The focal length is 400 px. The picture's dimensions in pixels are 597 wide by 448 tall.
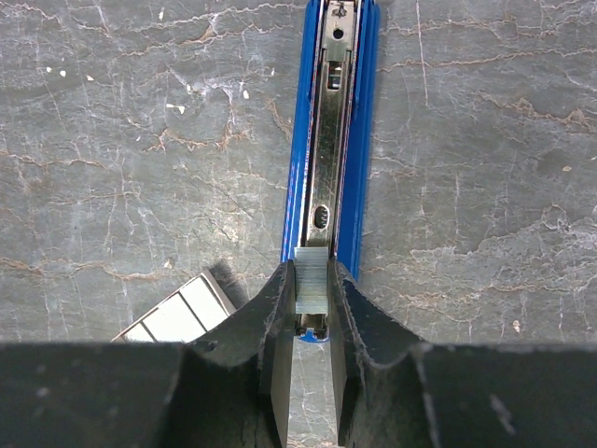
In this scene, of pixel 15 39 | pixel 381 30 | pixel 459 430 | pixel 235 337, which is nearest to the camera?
pixel 459 430

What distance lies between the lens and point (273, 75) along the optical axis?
18.3 centimetres

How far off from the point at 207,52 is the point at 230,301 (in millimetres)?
117

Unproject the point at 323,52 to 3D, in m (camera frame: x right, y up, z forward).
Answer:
(0.010, 0.065, 0.153)

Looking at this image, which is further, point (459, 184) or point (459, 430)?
point (459, 184)

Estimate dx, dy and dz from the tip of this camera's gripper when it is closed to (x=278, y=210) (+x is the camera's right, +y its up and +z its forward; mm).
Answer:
(-14, 24, 40)

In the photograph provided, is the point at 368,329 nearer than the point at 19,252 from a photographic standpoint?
Yes

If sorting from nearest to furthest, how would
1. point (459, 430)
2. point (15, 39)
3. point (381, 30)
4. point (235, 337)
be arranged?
point (459, 430) < point (235, 337) < point (381, 30) < point (15, 39)

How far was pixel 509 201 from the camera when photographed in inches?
6.93

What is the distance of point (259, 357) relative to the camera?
65 mm

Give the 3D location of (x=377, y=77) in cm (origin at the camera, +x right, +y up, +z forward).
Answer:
(3.5, 6.5, 17.8)

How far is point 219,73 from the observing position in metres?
0.187

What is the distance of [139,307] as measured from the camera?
0.671ft

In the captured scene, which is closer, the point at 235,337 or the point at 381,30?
the point at 235,337

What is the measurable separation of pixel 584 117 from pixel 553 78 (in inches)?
0.84

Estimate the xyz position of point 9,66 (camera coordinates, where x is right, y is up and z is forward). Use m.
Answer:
(-0.139, 0.076, 0.199)

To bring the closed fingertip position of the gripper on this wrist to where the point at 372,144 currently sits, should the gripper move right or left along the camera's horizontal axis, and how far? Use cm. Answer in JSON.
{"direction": "right", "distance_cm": 2.9}

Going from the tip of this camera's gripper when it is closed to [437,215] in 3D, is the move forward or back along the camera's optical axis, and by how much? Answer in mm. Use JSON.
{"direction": "forward", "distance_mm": 31}

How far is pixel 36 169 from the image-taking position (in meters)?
0.203

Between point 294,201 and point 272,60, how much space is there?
0.067 m

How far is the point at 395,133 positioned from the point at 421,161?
17 mm

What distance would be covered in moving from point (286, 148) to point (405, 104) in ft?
0.186

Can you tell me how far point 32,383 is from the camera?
0.033m

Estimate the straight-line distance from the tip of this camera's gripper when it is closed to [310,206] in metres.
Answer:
0.024

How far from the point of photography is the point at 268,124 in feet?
0.611

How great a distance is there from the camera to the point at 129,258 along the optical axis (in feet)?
0.664

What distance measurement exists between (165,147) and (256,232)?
5.9cm
